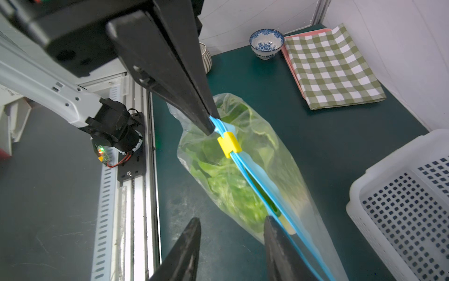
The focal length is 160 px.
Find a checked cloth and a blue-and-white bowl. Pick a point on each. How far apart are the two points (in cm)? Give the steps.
Checked cloth: at (332, 70), depth ~ 54.2 cm
Blue-and-white bowl: at (266, 43), depth ~ 59.2 cm
Offset in the image plane ~ 24.3 cm
Depth offset = 59.2 - 54.2 = 5.0 cm
Straight-line distance = sqrt(offset in the image plane**2 + depth offset**2) = sqrt(24.3**2 + 5.0**2) = 24.8 cm
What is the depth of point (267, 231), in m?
0.08
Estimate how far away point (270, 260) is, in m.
0.07
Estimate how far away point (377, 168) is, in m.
0.29
